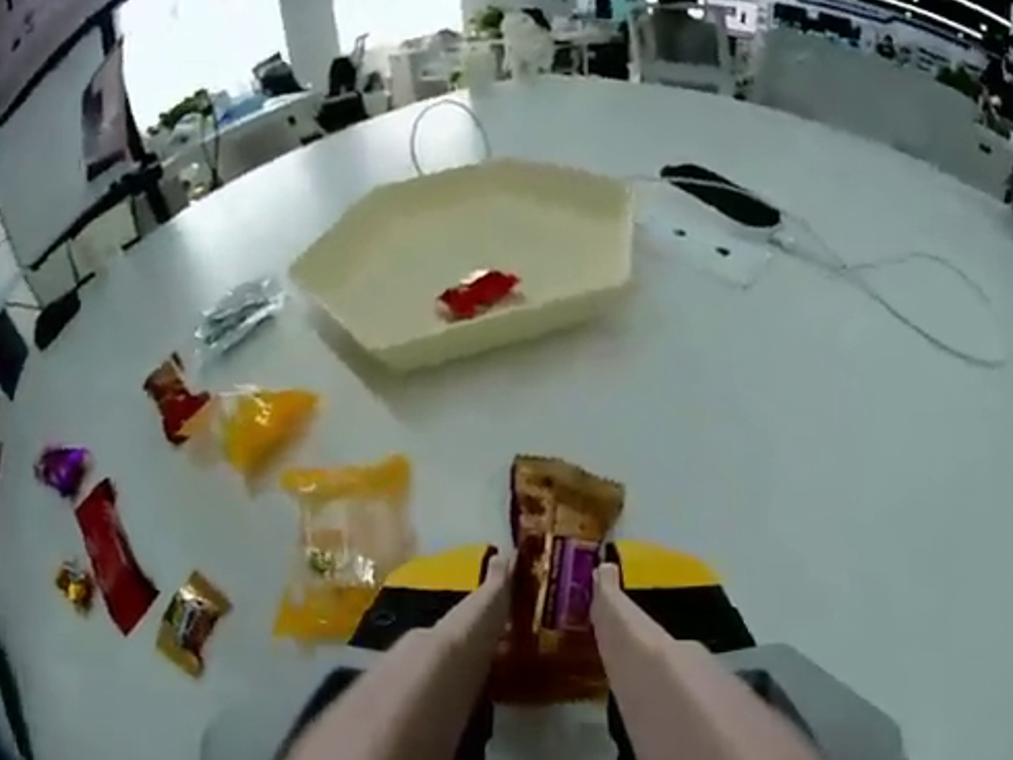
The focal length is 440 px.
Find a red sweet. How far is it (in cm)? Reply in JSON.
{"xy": [477, 293], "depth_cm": 21.7}
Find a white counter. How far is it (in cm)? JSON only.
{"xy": [877, 450], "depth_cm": 15.0}
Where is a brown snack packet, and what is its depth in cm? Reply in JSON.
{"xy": [556, 558], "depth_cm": 11.2}
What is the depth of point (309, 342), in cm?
22.4
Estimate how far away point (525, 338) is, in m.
0.205
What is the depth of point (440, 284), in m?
0.248
